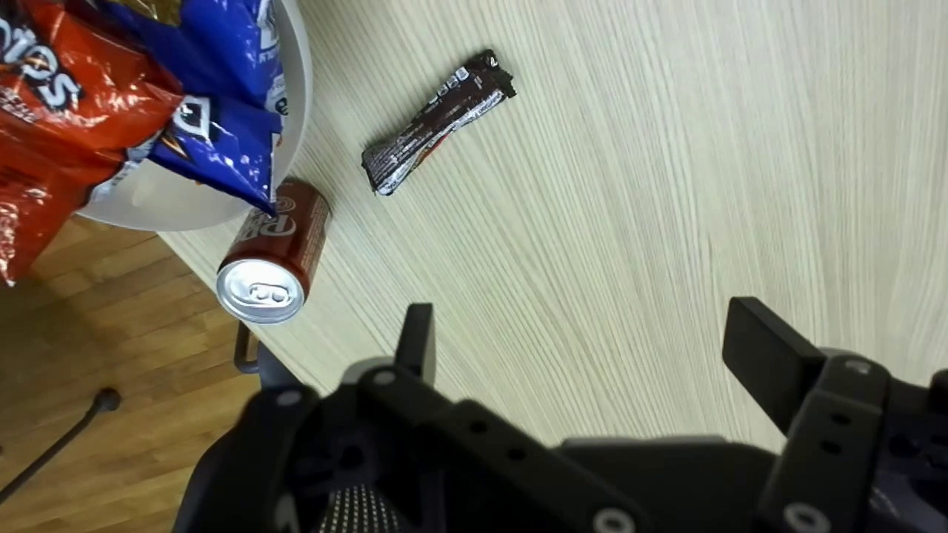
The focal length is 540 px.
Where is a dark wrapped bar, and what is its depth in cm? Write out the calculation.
Pixel: (437, 124)
Endpoints: (367, 175), (502, 68)
Apparent span = sqrt((502 - 367)^2 + (175 - 68)^2) = 172 px
Real span: about 12.1 cm
Depth = focal length * real span / apparent span = 540 * 12.1 / 172 = 38.0 cm
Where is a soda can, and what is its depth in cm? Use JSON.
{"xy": [285, 240], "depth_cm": 35.4}
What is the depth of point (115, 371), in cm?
158.5
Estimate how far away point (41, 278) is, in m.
1.37
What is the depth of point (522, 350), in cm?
53.0
